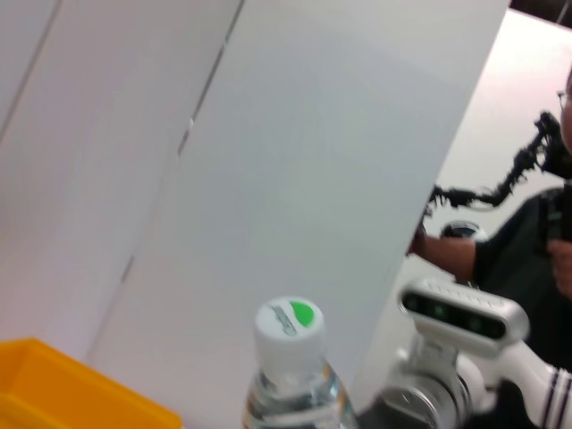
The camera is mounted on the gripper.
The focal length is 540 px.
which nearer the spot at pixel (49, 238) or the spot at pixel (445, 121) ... The spot at pixel (49, 238).
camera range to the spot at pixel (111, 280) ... 0.814 m.
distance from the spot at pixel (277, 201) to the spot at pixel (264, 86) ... 0.185 m.
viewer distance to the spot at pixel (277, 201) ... 0.859 m.
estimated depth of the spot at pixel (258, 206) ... 0.859 m.
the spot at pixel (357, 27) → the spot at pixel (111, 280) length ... 0.547 m.
